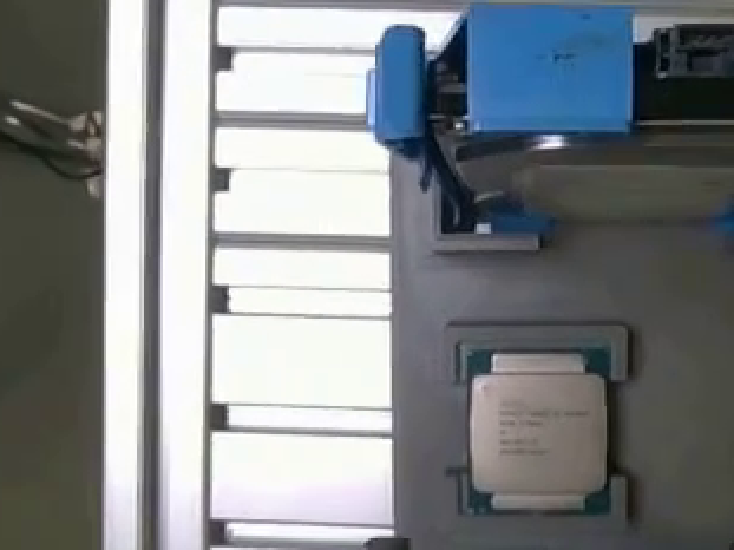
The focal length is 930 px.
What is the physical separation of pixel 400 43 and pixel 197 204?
0.191 m

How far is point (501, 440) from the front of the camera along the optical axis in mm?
285

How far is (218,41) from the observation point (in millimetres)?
320

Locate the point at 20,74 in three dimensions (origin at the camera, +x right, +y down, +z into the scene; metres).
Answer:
(-0.411, -0.240, 1.181)

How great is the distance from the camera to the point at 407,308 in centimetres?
30.3

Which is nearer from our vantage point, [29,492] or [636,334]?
[636,334]

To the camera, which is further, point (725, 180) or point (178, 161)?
point (178, 161)

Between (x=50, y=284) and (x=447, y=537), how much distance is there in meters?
0.983

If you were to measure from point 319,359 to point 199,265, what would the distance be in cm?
5.1

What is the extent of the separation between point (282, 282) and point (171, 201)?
47 millimetres

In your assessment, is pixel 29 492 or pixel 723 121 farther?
pixel 29 492

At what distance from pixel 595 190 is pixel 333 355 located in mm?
129

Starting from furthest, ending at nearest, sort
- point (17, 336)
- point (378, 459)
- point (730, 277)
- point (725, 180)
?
1. point (17, 336)
2. point (378, 459)
3. point (730, 277)
4. point (725, 180)

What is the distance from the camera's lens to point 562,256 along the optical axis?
0.963ft

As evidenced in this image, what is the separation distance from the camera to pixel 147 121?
0.322 meters

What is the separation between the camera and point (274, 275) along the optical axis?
0.318 meters

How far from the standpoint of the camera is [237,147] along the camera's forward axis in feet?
1.046

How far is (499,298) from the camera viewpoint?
11.70 inches

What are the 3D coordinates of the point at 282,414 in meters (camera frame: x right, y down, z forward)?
(-0.028, 0.047, 0.319)

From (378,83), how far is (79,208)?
109.2 centimetres

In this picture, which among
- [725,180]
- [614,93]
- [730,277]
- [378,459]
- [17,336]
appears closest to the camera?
[614,93]

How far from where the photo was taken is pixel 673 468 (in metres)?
0.289

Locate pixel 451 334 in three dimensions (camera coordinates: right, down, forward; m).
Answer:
(0.027, 0.019, 0.292)
